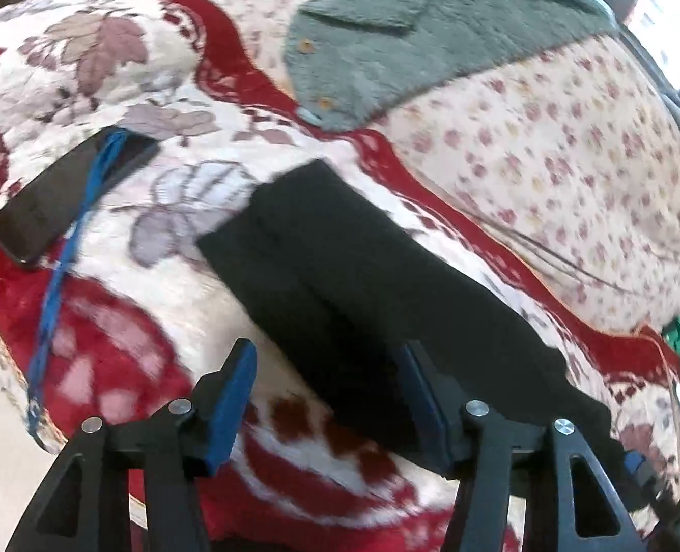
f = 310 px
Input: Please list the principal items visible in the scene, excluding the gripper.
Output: Phone with blue strap, folded black garment, grey-green fleece, floral bedding
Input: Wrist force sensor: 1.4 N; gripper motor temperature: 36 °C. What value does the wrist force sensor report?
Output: 1.4 N
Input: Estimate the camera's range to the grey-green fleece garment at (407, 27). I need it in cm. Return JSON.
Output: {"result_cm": 38.9}
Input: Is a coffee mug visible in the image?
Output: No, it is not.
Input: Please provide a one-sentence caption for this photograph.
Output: A two-fingered gripper is positioned over a bed on which dark clothing and other belongings lie.
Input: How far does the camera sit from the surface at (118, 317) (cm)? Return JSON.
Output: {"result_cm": 14.1}
